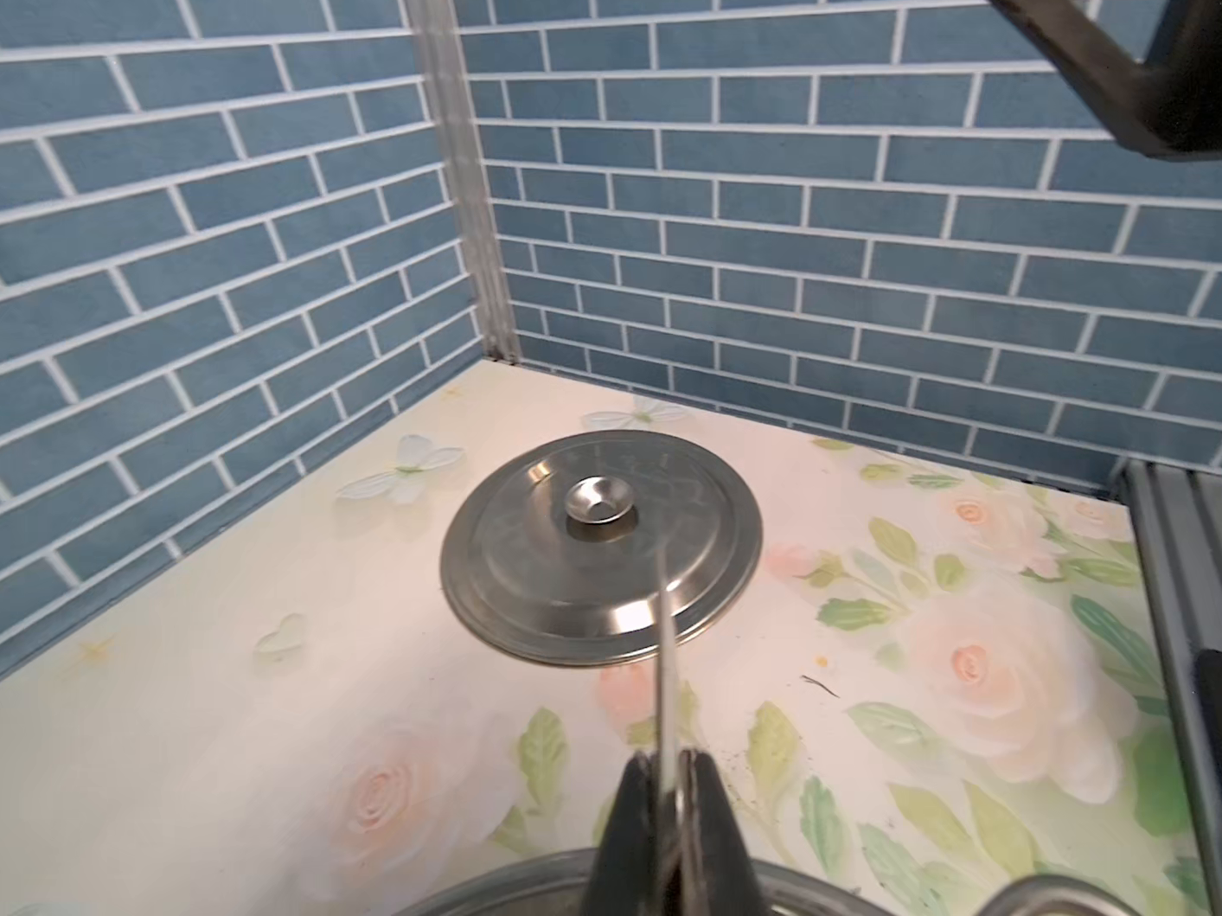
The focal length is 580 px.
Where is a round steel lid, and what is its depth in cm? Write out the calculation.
Pixel: (559, 535)
Edges: (454, 610), (746, 485)
Size in pixels = √((746 - 454)² + (610 - 485)²) = 318 px
Actual size ≈ 24.9 cm
Depth = focal length · actual size / size in pixels = 580 · 24.9 / 318 = 45.4 cm
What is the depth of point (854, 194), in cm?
50.4
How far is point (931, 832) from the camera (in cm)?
30.3
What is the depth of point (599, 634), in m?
0.395
